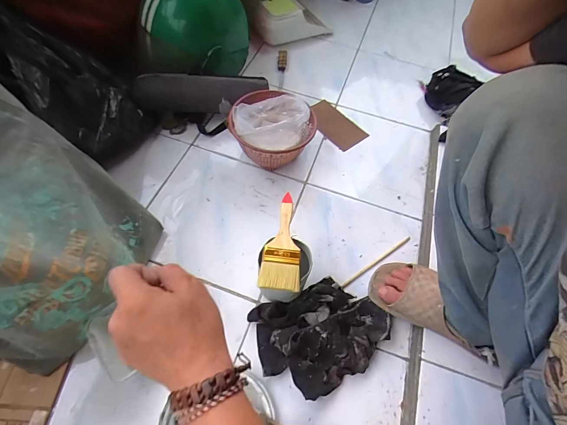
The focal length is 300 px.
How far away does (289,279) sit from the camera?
452 millimetres

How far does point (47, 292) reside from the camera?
394mm

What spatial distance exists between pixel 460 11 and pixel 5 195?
2070 mm

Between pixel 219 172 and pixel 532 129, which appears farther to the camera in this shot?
pixel 219 172

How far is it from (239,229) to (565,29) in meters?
0.55

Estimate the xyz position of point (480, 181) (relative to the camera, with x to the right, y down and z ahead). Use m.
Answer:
(0.180, -0.028, 0.276)

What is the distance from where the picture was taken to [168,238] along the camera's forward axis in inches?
24.39

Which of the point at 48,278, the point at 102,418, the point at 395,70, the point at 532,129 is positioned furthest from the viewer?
the point at 395,70

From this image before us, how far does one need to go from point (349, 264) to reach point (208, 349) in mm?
444

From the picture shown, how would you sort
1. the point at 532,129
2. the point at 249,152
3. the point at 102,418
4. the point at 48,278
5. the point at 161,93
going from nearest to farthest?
1. the point at 532,129
2. the point at 48,278
3. the point at 102,418
4. the point at 249,152
5. the point at 161,93

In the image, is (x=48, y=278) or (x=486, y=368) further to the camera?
(x=486, y=368)

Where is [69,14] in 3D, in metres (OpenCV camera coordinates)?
(-0.496, -0.460, 0.698)

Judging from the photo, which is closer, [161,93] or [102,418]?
[102,418]

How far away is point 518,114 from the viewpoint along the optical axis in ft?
0.83

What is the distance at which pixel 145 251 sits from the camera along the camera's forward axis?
0.58 metres

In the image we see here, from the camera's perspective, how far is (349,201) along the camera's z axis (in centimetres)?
70.8

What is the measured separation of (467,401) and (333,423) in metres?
0.22

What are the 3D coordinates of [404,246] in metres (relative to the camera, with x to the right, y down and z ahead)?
(0.261, 0.073, 0.648)

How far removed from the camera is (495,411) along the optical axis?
479mm

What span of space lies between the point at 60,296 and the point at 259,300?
0.31m

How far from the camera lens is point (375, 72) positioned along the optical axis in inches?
40.55

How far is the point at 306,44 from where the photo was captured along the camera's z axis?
1.08m

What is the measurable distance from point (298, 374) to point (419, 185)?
514mm
